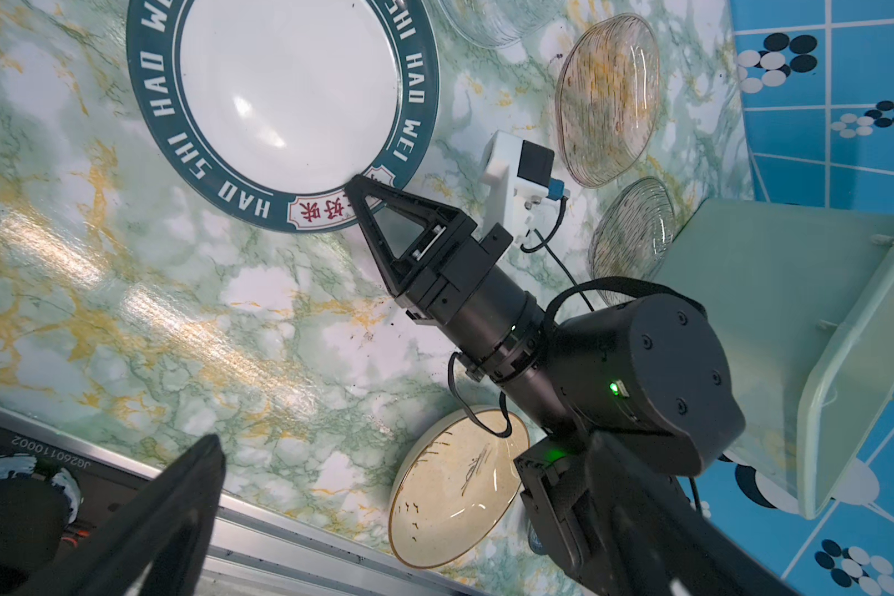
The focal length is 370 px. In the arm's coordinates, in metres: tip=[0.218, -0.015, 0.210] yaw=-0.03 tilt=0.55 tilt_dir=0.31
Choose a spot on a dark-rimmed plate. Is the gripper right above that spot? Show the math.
Dark-rimmed plate: pixel (286, 75)
Spot straight below the gripper: (255, 244)
Gap right in the image ≈ 0.029 m
Gap up in the image ≈ 0.104 m
Image right, in the arm's axes = (cos(yaw), sin(yaw)) = (cos(-0.03), sin(-0.03)) = (1.000, -0.030)
Image up, in the arm's axes = (-sin(yaw), cos(yaw)) = (0.030, 1.000)
Move = gap right × image right + gap up × image up = 0.029 × (1.000, -0.030) + 0.104 × (0.030, 1.000) = (0.032, 0.103) m
Target = tip + move = (0.218, -0.015) + (0.032, 0.103) = (0.250, 0.088) m
Distance to move = √(0.032² + 0.103²) = 0.108 m
Lined up (within 0.02 m)? 0.108 ≥ 0.02, so no
